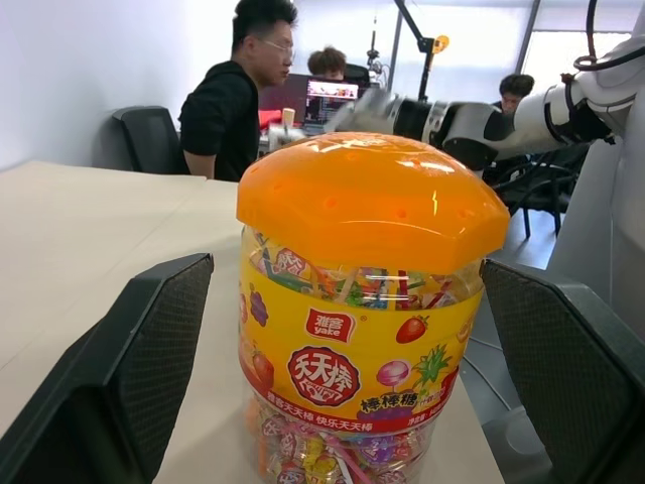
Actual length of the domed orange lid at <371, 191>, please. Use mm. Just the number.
122
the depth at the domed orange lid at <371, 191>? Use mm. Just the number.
157
